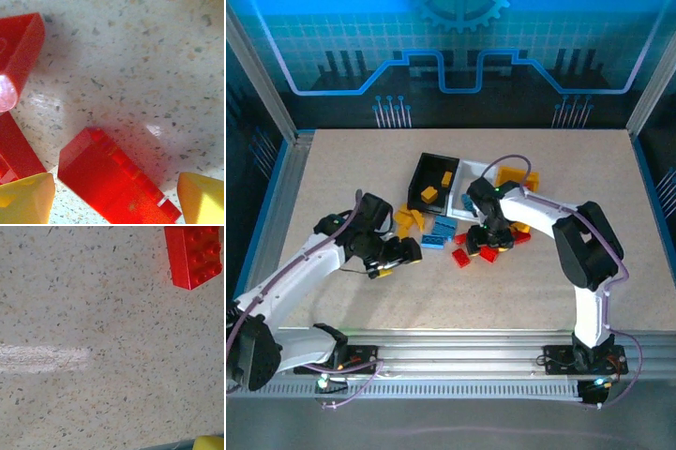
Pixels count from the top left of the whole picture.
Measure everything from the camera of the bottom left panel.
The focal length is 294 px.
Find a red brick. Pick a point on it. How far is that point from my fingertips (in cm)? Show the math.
Where the fingertips would meet: pixel (76, 449), depth ≈ 9.3 cm
Red brick: pixel (194, 248), depth ≈ 20.6 cm
Forward = object depth − fingertip depth = 20.6 − 9.3 = 11.3 cm
Right of the fingertips ≈ 8.5 cm
Down from the fingertips ≈ -10.0 cm
Total distance = √(forward² + right² + down²) = √(11.3² + 8.5² + (-10.0)²) = 17.3 cm
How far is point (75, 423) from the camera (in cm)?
24.9
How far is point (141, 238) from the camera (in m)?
0.208
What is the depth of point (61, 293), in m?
0.198
